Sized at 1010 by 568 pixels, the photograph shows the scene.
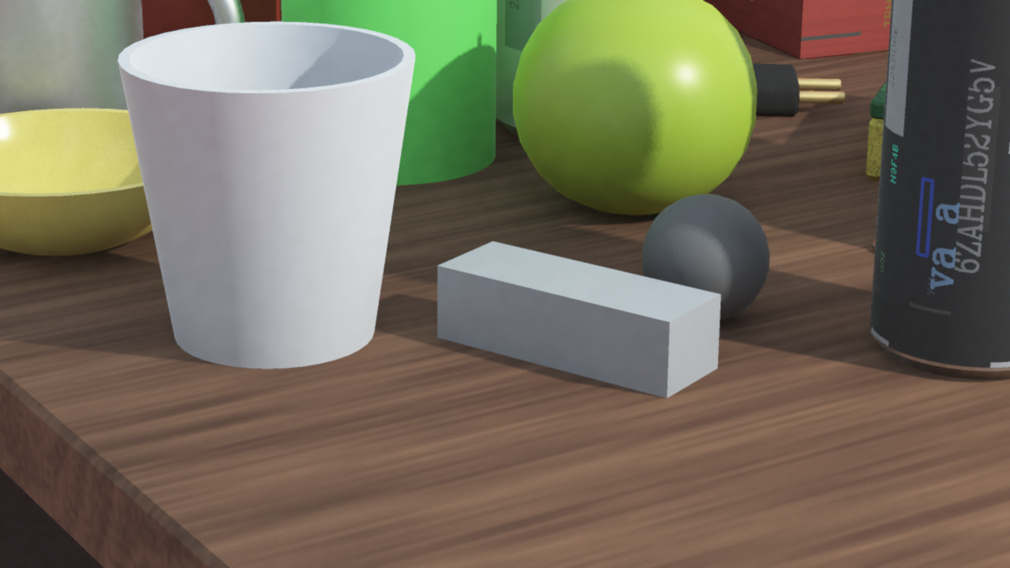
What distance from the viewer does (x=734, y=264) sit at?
61.8 cm

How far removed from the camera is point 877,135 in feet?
2.492

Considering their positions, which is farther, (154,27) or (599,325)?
(154,27)

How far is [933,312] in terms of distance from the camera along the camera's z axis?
59.2 cm

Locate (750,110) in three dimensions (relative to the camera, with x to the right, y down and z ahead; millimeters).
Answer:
(76, -54, 710)

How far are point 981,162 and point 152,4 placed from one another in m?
0.367

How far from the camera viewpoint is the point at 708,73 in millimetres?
693

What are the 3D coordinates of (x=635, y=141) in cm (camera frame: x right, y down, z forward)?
(3.9, -4.3, 69.0)

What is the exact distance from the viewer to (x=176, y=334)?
61.5 cm

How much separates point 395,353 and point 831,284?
0.138 m

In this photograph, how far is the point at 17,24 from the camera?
0.736 m

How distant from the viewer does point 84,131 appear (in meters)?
0.739

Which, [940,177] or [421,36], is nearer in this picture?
[940,177]

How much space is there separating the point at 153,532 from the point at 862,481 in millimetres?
165

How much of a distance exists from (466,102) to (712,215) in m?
0.160

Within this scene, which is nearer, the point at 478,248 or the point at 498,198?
the point at 478,248

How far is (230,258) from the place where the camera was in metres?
0.587
